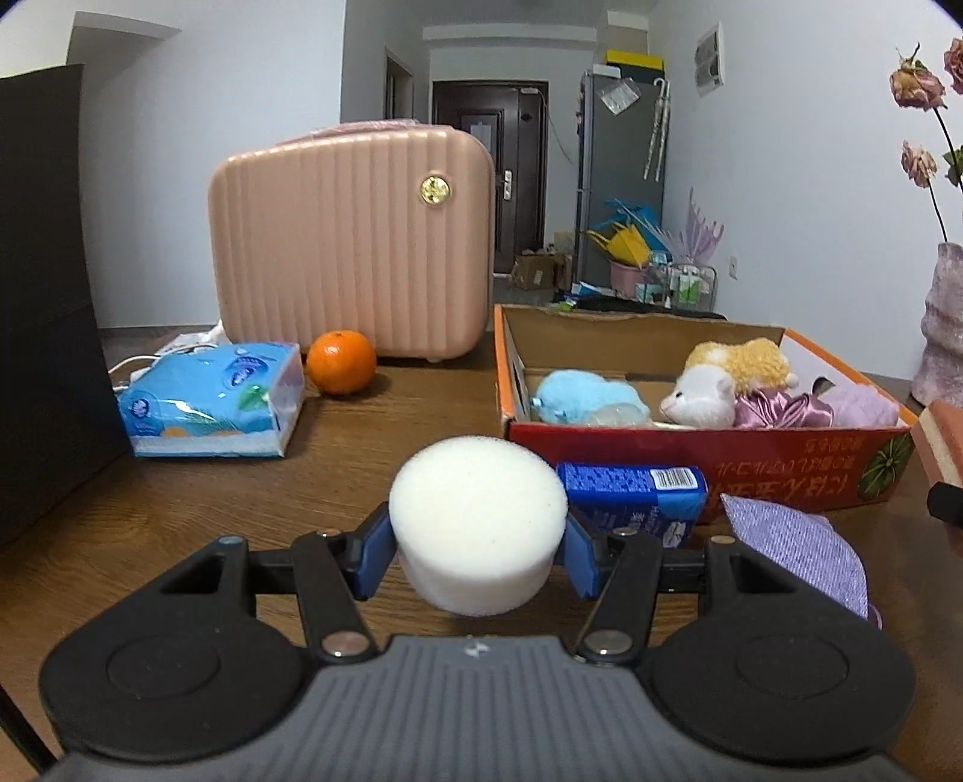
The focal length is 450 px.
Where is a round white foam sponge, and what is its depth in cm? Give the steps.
Position in the image: (476, 509)
Opposite edges: (389, 496), (555, 552)
Span in the image = sqrt((555 - 389)^2 + (552 - 496)^2) = 175 px
Actual span: about 5.0 cm
Depth = focal length * actual span / span in the image = 450 * 5.0 / 175 = 12.9 cm
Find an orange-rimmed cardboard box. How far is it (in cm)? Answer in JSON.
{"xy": [800, 468], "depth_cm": 22.3}
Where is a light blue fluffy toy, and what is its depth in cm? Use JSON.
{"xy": [570, 394], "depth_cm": 32.6}
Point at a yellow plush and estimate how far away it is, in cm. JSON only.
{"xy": [757, 362], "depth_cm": 33.1}
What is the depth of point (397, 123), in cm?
41.8
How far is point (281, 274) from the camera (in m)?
0.417
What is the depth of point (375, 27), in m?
2.281
